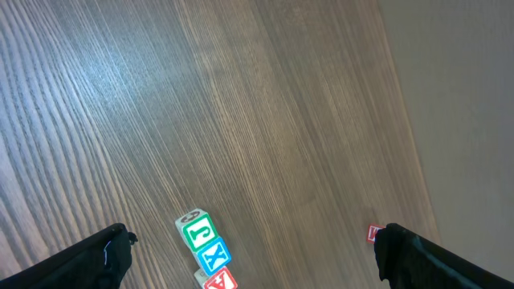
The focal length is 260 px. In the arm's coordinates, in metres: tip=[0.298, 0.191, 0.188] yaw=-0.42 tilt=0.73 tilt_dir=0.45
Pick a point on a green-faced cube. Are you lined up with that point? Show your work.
Green-faced cube: pixel (195, 225)
Where the gripper would land if lowered straight down: (159, 190)
Error right in the image: about 0.030 m
Error up in the image: about -0.034 m
Image right, in the arm's axes = (cos(yaw), sin(yaw)) = (cos(-0.42), sin(-0.42)) = (0.913, -0.408)
Image up, in the arm's axes = (-sin(yaw), cos(yaw)) = (0.408, 0.913)
Move = error right * image right + error up * image up = 0.030 * (0.913, -0.408) + (-0.034) * (0.408, 0.913) = (0.014, -0.043) m
New position = tip + move = (0.298, 0.191) + (0.014, -0.043) = (0.312, 0.148) m
Length of the move = sqrt(0.014^2 + (-0.043)^2) = 0.045 m
Lined up (within 0.02 m)? 0.045 >= 0.02, so no
